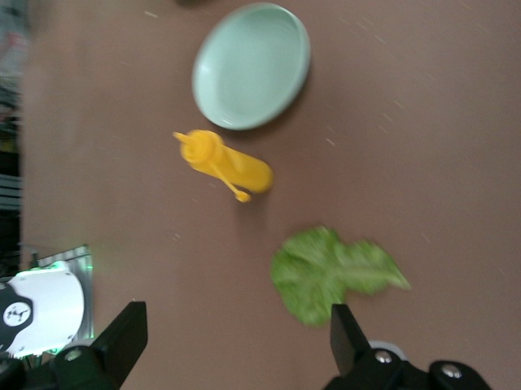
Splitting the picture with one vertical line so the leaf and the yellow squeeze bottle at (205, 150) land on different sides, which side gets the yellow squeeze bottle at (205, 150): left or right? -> left
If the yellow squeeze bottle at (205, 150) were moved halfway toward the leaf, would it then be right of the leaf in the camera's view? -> no
